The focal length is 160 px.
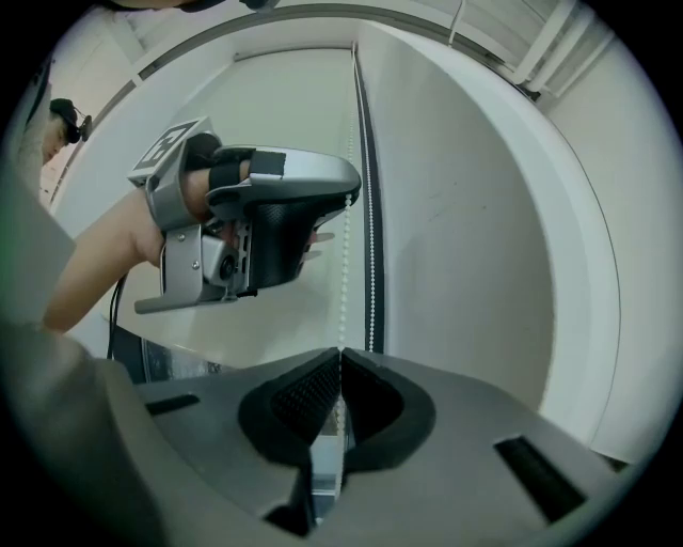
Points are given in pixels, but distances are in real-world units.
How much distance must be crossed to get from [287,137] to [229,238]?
0.305m

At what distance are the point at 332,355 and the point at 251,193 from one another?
12.5cm

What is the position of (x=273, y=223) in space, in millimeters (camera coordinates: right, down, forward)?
(-56, -39, 124)

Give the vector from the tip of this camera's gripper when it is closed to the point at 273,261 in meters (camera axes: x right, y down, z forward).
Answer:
(-0.050, -0.062, 0.024)

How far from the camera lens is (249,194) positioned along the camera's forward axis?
0.108m

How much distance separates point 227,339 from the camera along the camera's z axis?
10.46 inches

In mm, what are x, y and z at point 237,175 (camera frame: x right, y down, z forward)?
(-81, -74, 102)

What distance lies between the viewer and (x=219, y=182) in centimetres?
10.1

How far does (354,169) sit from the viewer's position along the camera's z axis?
0.124 metres

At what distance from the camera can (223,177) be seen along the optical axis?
3.97 inches

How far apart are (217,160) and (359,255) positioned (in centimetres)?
21.5

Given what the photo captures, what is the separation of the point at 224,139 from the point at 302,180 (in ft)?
1.285

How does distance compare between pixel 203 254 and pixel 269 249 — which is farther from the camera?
pixel 269 249

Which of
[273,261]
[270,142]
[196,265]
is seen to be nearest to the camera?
[196,265]

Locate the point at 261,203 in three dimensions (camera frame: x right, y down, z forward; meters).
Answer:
(-0.064, -0.054, 0.116)

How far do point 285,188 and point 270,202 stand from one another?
0.057 feet

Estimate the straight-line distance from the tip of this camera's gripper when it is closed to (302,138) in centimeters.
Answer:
38.8

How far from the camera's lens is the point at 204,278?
0.098 meters

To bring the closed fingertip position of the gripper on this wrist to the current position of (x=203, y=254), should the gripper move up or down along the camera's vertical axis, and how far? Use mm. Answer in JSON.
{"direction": "up", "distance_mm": 65}

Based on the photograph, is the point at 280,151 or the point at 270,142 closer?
the point at 280,151

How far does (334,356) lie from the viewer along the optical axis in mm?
77

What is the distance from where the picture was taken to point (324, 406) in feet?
0.222

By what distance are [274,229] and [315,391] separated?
117 millimetres

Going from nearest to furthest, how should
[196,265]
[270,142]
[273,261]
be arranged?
[196,265]
[273,261]
[270,142]

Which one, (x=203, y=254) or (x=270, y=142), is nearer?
(x=203, y=254)

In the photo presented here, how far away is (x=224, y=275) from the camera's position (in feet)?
0.358

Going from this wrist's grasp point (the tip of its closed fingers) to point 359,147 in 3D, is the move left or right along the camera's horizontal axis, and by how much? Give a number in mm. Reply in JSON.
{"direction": "right", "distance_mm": 44}
